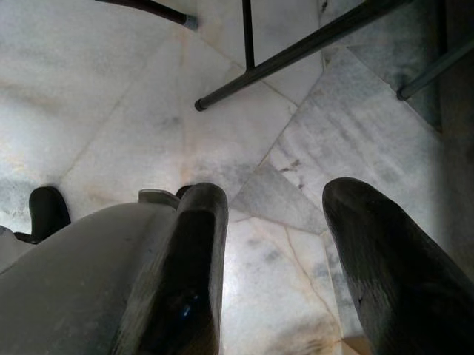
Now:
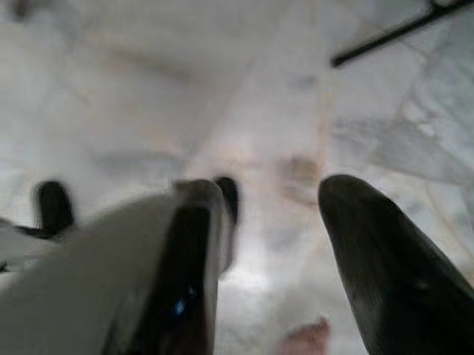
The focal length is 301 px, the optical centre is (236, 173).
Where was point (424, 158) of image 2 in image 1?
[287, 206]
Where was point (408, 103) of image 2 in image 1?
[274, 150]
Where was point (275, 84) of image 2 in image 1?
[140, 122]
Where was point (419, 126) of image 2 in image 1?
[284, 173]
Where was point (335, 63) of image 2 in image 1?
[199, 107]
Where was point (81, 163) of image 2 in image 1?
out of view
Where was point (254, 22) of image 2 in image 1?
[120, 60]
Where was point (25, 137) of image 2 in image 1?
out of view
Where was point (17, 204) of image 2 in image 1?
out of view
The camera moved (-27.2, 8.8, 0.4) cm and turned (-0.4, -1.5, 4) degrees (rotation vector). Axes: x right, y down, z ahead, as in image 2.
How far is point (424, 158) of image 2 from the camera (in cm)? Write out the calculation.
Same point in image 1: (287, 206)
Lens distortion: small
With the camera's turn undone = (287, 206) rotated by (0.4, 1.5, -4) degrees = (297, 200)
Parallax in x = 297 - 424 = -127 px
Pixels from centre = 297 - 236 = 61 px
Depth = (focal length · move right - pixels from centre · move ahead) / parallax = (301 · (-27.2) - 61 · 0.4) / (-127) = (-8187.2 - 24.4) / (-127) = -8211.6 / (-127) = 64.7 cm
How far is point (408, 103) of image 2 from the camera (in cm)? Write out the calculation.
Same point in image 1: (274, 150)
Lens distortion: small
With the camera's turn undone = (274, 150) rotated by (0.4, 1.5, -4) degrees = (280, 145)
Parallax in x = 280 - 408 = -128 px
Pixels from centre = 280 - 236 = 44 px
Depth = (focal length · move right - pixels from centre · move ahead) / parallax = (301 · (-27.2) - 44 · 0.4) / (-128) = (-8187.2 - 17.6) / (-128) = -8204.8 / (-128) = 64.1 cm
